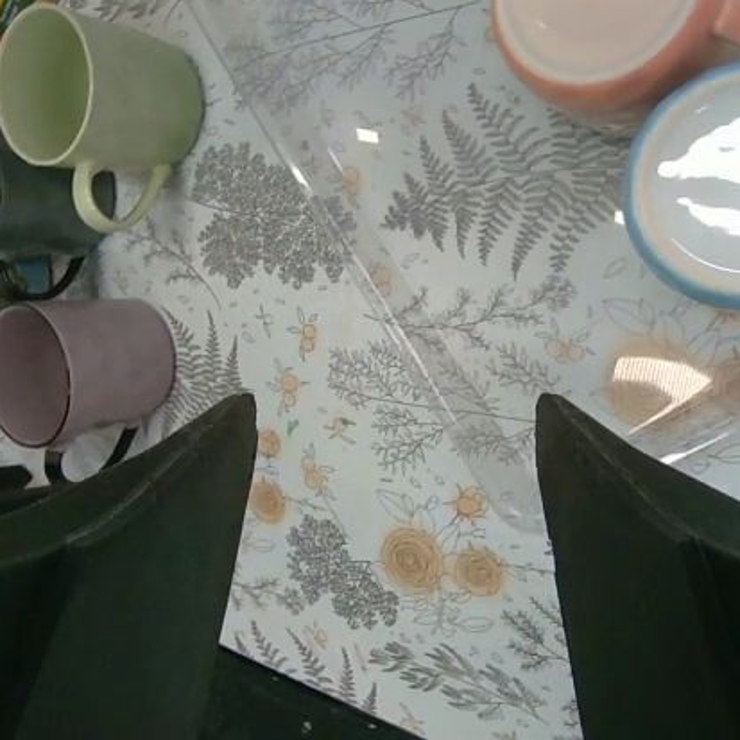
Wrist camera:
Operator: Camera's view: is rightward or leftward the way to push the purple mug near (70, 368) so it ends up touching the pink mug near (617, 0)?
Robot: rightward
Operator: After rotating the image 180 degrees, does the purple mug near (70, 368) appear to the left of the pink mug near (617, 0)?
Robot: no
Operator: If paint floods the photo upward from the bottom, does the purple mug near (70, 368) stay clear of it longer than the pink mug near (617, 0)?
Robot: no
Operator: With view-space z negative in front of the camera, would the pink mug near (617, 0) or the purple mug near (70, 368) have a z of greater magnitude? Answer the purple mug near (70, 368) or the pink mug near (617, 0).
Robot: the purple mug
